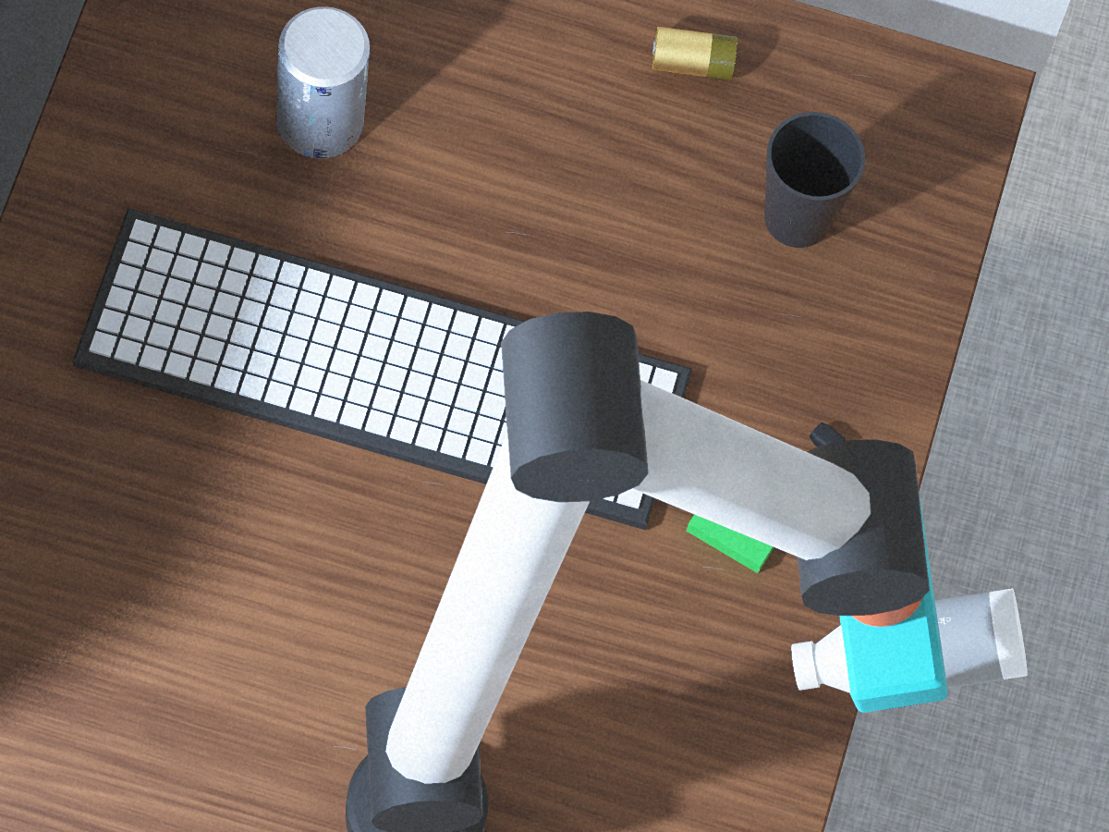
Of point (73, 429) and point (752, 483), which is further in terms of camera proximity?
point (73, 429)

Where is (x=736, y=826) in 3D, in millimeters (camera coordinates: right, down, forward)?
(128, 290, 2950)

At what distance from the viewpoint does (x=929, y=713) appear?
12.976ft

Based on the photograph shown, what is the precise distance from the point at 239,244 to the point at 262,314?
60 millimetres

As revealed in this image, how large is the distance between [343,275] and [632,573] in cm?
31.0

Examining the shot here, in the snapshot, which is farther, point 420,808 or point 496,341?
point 496,341

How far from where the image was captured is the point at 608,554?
9.927 ft

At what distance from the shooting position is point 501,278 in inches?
122.33

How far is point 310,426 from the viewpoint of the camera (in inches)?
119.42

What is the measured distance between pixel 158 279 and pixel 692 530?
432mm

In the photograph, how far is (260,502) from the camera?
3.020 meters

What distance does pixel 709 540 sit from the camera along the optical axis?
302.9 cm

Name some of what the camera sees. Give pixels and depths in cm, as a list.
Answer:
- can (322, 82): 302.5 cm
- keyboard (315, 349): 305.4 cm

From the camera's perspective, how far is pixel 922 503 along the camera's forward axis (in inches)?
159.10

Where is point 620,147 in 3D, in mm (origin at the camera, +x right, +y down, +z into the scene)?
(50, -203, 3159)

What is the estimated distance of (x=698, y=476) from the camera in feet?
7.622

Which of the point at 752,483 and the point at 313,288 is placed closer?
the point at 752,483

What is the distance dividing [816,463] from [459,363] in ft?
2.302
